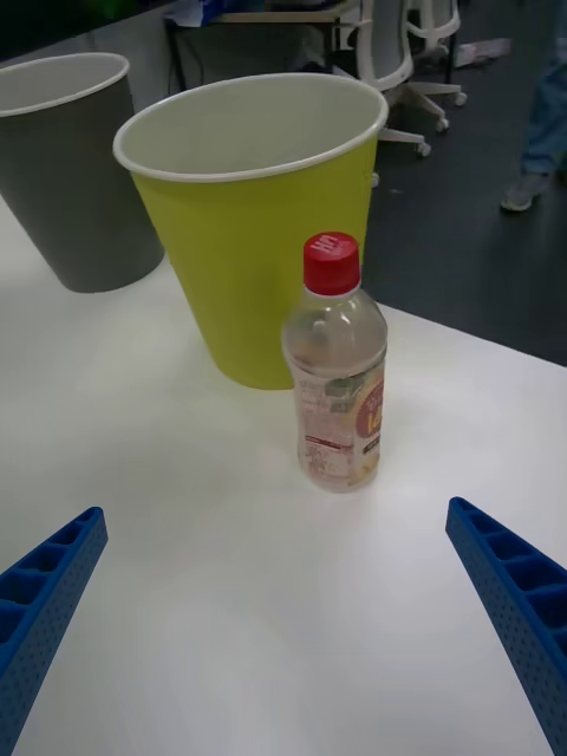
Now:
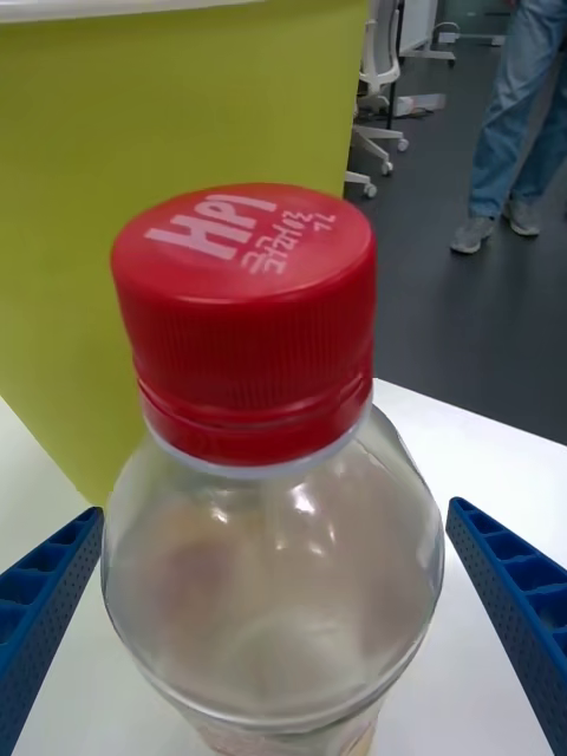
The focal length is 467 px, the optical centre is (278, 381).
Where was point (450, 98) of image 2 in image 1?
[515, 44]
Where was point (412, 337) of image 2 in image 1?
[457, 292]
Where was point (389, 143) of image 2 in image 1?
[446, 98]
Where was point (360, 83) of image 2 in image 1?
[417, 39]
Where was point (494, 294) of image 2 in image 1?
[540, 251]
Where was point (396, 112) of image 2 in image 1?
[456, 63]
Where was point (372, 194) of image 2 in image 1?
[426, 153]
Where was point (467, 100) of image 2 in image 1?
[535, 43]
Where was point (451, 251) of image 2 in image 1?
[501, 209]
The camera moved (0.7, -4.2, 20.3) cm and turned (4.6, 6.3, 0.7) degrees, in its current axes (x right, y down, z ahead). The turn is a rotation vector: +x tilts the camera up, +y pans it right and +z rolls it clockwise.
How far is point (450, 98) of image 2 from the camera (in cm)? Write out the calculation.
In image 1: (515, 44)
Lens distortion: too large to triangulate
Depth by eye ≈ 383.0 cm
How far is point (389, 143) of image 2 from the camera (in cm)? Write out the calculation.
In image 1: (446, 98)
Lens distortion: too large to triangulate
Depth by eye ≈ 303.6 cm
